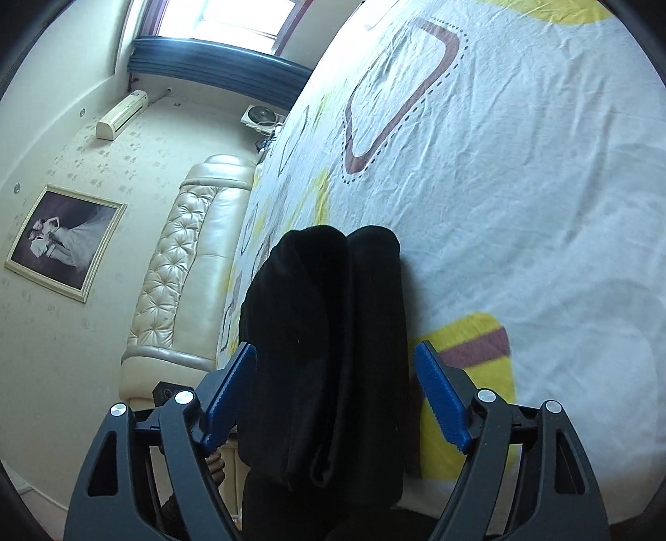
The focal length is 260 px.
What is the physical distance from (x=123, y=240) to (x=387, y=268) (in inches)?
81.80

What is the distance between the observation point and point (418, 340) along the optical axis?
0.455 feet

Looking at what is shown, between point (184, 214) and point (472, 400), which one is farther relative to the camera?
point (184, 214)

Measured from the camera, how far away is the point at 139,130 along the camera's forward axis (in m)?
1.81

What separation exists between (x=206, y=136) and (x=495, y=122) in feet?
9.63

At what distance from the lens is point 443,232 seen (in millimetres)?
141

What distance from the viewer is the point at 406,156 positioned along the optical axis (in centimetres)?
19.0

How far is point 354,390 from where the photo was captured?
4.92 inches

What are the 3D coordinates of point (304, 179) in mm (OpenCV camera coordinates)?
(-63, -196, 477)

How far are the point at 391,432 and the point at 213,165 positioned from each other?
2149 millimetres

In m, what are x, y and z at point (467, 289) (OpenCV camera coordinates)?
(0.067, 0.005, 0.117)

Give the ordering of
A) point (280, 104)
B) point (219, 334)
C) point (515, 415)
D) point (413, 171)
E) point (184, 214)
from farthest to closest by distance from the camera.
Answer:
1. point (280, 104)
2. point (184, 214)
3. point (219, 334)
4. point (413, 171)
5. point (515, 415)

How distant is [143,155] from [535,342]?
9.343 ft

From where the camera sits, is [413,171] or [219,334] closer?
[413,171]

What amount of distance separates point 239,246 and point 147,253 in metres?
0.81

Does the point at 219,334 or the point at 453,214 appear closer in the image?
the point at 453,214

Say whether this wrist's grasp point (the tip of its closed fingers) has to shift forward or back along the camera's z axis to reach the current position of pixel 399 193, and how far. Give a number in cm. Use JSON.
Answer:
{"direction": "forward", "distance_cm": 5.9}

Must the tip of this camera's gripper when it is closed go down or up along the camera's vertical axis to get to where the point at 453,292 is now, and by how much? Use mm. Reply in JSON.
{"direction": "up", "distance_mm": 29}

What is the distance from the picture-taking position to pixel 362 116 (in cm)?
29.8

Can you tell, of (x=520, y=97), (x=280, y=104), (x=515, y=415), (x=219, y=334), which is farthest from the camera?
(x=280, y=104)

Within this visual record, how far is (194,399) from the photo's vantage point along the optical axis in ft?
0.22

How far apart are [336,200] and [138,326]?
1.41 meters

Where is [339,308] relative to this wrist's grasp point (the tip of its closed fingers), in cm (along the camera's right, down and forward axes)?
(0.1, -1.9, 2.1)

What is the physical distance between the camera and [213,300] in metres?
1.29

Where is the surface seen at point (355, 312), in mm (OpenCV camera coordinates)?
(11, 19, 143)

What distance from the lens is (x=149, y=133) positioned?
1852mm

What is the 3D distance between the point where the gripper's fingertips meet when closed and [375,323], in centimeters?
2.4
